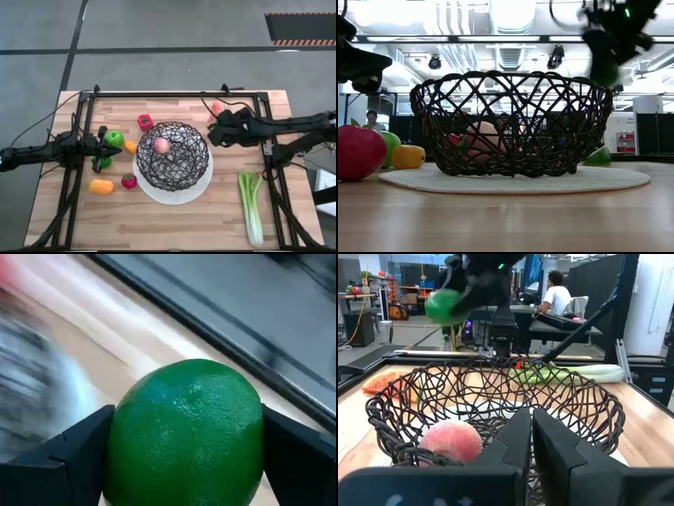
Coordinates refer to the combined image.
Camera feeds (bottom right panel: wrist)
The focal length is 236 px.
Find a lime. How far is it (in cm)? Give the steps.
Position in the image: (445, 306)
Endpoints: (425, 309), (454, 305)
Size in the image = √((454 − 425)² + (309 − 305)²) = 29 px
Real size ≈ 5.4 cm
Distance from the camera = focal length × real size ÷ size in the image = 236 × 5.4 ÷ 29 = 43.9 cm
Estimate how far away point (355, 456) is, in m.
0.363
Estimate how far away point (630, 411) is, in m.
0.543
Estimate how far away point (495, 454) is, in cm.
6.4
